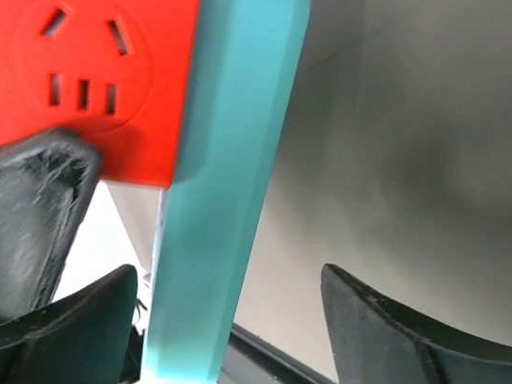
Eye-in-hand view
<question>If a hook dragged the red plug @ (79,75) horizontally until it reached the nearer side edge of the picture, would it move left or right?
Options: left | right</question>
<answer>left</answer>
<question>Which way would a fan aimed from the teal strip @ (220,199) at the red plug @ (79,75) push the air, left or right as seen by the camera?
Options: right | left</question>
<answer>left</answer>
